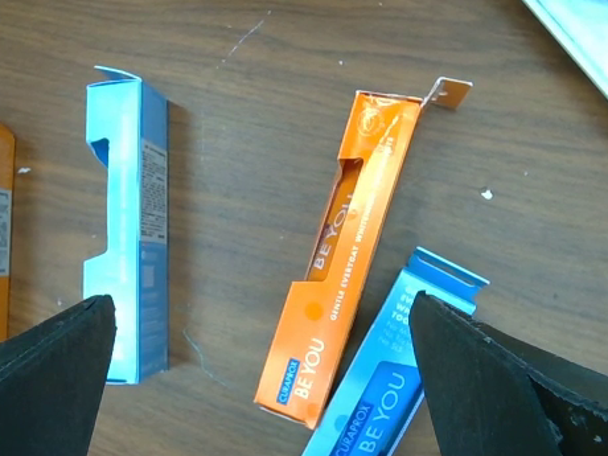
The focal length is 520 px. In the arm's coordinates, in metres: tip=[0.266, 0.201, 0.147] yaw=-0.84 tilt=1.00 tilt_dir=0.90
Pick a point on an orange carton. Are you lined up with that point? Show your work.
Orange carton: pixel (317, 315)
Going straight down, the gripper lands at: (316, 302)
Gap right in the picture: about 0.001 m
Gap up in the picture: about -0.006 m
Picture right, in the arm's axes = (cos(yaw), sin(yaw)) = (cos(-0.84), sin(-0.84)) = (0.667, -0.745)
Picture up, in the arm's axes = (-sin(yaw), cos(yaw)) = (0.745, 0.667)
Move = gap right * picture right + gap up * picture up = 0.001 * (0.667, -0.745) + (-0.006) * (0.745, 0.667) = (-0.004, -0.005) m
New position = tip + move = (0.266, 0.201) + (-0.004, -0.005) = (0.262, 0.196) m
Distance to move = sqrt((-0.004)^2 + (-0.005)^2) = 0.006 m
Lined up (within 0.02 m)? 0.006 < 0.02, so yes
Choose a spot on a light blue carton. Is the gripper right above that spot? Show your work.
Light blue carton: pixel (127, 113)
Going straight down, the gripper lands at: (316, 302)
Gap right in the picture: about -0.098 m
Gap up in the picture: about 0.097 m
Picture right, in the arm's axes = (cos(yaw), sin(yaw)) = (cos(-0.84), sin(-0.84)) = (0.667, -0.745)
Picture up, in the arm's axes = (-sin(yaw), cos(yaw)) = (0.745, 0.667)
Move = gap right * picture right + gap up * picture up = -0.098 * (0.667, -0.745) + 0.097 * (0.745, 0.667) = (0.007, 0.138) m
New position = tip + move = (0.266, 0.201) + (0.007, 0.138) = (0.273, 0.339) m
Distance to move = sqrt(0.007^2 + 0.138^2) = 0.138 m
Lined up (within 0.02 m)? 0.138 >= 0.02, so no
